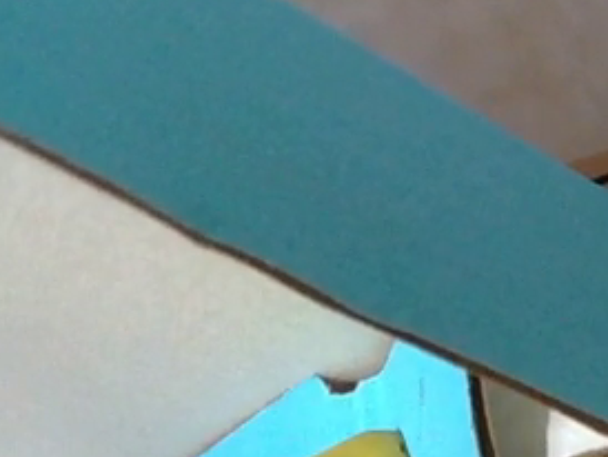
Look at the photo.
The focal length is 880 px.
Of pixel (515, 238) and pixel (598, 163), the more distant from the viewpoint is pixel (598, 163).
Going straight from pixel (515, 238) to pixel (533, 269) covers 0.1in.
From the look of it, pixel (524, 373) is 2.5in from the camera.
The distance from pixel (524, 373) to pixel (553, 393) is 0.1in.
From the lens, pixel (600, 300) is about 2.7in away.
Pixel (542, 260) is at a depth of 2.7in.
